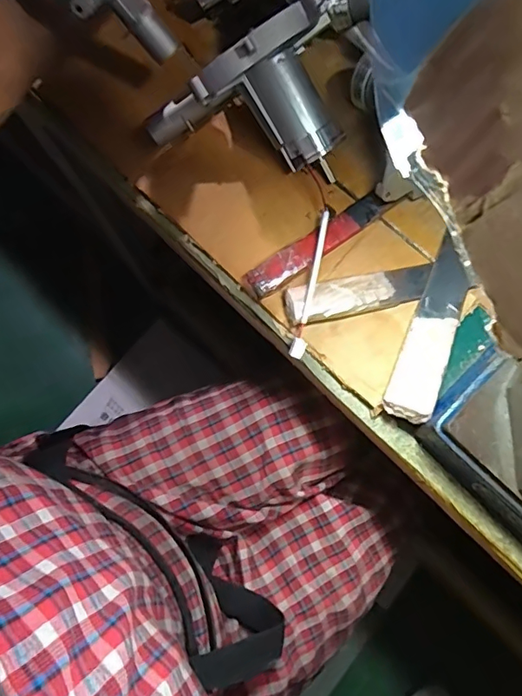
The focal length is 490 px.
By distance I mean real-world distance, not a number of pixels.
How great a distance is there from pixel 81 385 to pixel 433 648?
908 mm

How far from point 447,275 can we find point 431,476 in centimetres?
15.2

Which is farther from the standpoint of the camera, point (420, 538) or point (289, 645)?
point (420, 538)

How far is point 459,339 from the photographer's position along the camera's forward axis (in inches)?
15.15

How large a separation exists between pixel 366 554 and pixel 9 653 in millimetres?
387

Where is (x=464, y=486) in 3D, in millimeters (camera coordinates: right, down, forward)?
(146, 99, 356)

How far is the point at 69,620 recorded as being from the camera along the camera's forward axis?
0.23 m

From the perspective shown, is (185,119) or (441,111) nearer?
(441,111)

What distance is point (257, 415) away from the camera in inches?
18.97

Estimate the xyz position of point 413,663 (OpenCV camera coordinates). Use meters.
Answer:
(0.285, 0.591, 0.928)

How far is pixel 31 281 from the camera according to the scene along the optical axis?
1.07m

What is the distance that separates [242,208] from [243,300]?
3.23 inches

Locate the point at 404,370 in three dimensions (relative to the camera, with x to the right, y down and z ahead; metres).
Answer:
(0.106, 0.016, 0.364)

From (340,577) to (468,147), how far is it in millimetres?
474

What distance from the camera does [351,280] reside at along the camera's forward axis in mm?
383

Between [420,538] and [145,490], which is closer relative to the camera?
[145,490]

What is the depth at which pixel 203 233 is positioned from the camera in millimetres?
412

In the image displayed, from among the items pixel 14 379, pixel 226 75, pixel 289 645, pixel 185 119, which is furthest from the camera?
pixel 14 379

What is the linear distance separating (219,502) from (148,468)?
0.08 metres

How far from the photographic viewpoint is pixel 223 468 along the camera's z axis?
0.47m

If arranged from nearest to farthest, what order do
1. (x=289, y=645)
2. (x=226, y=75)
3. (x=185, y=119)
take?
(x=226, y=75) < (x=185, y=119) < (x=289, y=645)

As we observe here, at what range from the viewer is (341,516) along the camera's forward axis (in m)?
0.50

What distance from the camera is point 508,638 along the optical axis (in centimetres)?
86.3
